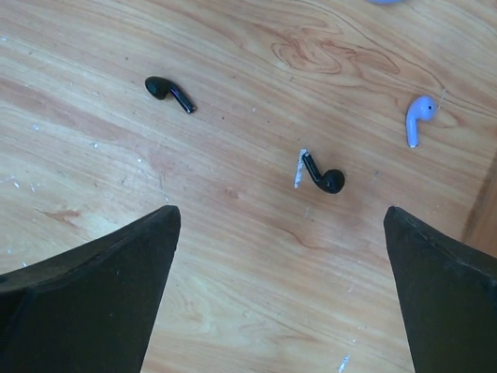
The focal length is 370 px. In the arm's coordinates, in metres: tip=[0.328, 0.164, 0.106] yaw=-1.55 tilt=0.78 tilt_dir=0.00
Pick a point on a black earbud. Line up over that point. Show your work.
Black earbud: pixel (159, 86)
Where the gripper would land: (282, 187)
Offset right in the image ≈ -0.076 m
Offset up in the image ≈ 0.063 m
Image right, in the arm's axes = (cos(yaw), sin(yaw)) = (cos(-1.55), sin(-1.55)) = (0.021, -1.000)
Image up, in the arm's axes = (-sin(yaw), cos(yaw)) = (1.000, 0.021)
Move = offset right · image right + offset up · image up = -0.076 · (0.021, -1.000) + 0.063 · (1.000, 0.021) = (0.061, 0.077) m
New position = tip + move = (0.328, 0.164) + (0.061, 0.077) = (0.389, 0.241) m
Length of the move = √(0.061² + 0.077²) = 0.098 m
Lined up before the move (within 0.02 m)? 0.098 ≥ 0.02, so no
